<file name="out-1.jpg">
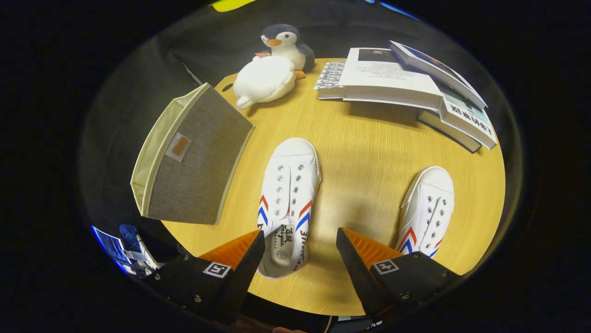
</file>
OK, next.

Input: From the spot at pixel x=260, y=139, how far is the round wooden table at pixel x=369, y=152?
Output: 0.224 metres
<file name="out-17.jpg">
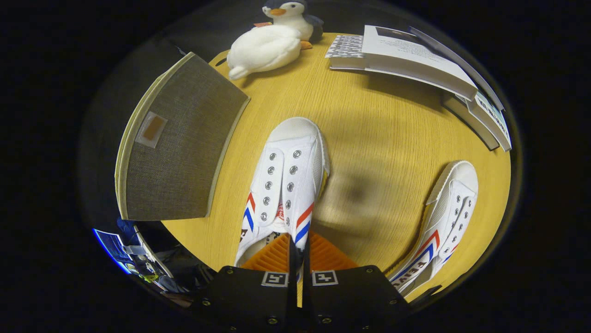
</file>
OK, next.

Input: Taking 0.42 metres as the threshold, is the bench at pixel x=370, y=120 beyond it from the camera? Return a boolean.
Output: false
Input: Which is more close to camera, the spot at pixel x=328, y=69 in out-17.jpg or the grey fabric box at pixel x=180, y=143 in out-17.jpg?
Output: the grey fabric box at pixel x=180, y=143 in out-17.jpg
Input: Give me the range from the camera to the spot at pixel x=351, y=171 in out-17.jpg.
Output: 0.183 metres
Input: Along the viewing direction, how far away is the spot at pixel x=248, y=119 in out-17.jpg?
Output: 0.248 metres
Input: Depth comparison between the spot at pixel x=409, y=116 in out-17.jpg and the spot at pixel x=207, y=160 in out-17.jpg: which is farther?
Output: the spot at pixel x=207, y=160 in out-17.jpg
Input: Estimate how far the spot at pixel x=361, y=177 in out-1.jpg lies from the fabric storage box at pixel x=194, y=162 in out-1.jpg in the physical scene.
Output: 0.268 metres
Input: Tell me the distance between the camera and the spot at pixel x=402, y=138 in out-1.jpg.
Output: 0.217 metres
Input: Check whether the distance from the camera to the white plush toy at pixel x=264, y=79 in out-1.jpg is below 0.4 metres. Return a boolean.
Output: true
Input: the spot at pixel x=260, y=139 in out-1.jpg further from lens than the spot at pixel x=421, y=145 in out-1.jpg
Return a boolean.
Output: true
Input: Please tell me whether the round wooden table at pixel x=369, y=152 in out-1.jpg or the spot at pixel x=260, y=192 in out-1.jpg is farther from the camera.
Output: the spot at pixel x=260, y=192 in out-1.jpg
